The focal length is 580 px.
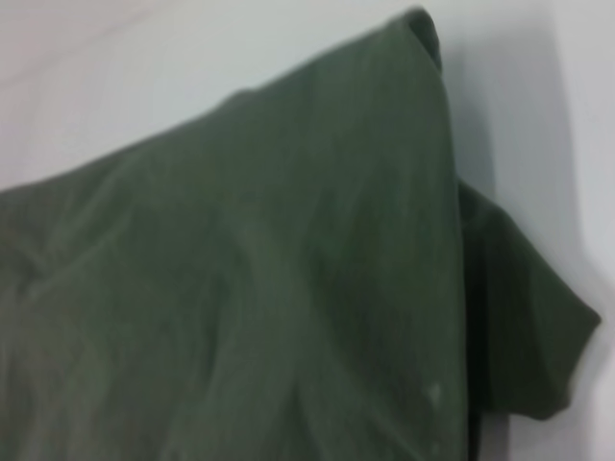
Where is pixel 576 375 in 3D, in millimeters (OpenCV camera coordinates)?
(87, 47, 194)

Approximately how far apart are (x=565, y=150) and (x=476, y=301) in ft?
0.218

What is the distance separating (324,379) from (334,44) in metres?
0.177

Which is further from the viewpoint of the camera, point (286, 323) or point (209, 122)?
point (209, 122)

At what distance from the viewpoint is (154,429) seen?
0.918 ft

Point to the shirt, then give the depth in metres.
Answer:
(258,287), 0.259 metres

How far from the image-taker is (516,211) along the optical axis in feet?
0.727

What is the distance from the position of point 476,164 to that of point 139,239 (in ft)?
0.602

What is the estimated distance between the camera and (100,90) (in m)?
0.424

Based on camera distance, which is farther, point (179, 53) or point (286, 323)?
point (179, 53)

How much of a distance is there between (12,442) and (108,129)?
204 mm

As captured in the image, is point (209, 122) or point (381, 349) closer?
point (381, 349)

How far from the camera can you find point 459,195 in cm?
22.6

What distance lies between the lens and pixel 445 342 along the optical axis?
20.3 cm

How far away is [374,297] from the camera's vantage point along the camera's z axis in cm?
22.3

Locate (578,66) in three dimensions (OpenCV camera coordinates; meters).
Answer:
(0.103, -0.064, 0.228)

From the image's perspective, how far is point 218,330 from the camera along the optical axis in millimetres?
273

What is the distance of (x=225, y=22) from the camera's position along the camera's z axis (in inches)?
14.49
